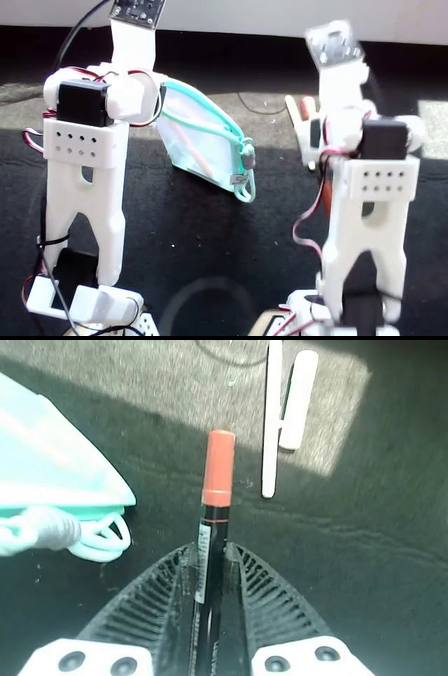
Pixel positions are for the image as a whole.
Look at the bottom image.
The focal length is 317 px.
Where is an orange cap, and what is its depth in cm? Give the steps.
Position in the image: (218, 472)
Opposite edges: (215, 506), (223, 430)
Span in pixels = sqrt((223 - 215)^2 + (506 - 430)^2) = 76 px
Physical span ≈ 3.3 cm
Depth = focal length * physical span / span in pixels = 317 * 3.3 / 76 = 13.8 cm
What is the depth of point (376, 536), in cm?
30.8
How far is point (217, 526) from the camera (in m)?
0.137
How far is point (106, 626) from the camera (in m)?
0.087
